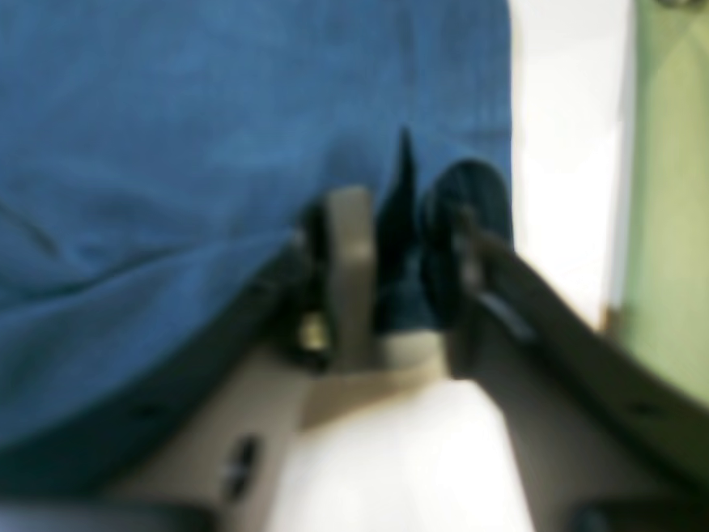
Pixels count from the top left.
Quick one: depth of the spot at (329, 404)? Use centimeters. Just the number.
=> 16.7
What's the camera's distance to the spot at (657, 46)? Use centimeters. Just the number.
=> 19.0
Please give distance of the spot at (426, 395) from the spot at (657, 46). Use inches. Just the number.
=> 7.5
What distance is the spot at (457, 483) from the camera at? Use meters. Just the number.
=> 0.155
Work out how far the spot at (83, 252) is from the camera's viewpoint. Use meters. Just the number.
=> 0.163
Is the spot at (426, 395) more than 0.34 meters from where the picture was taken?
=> No.
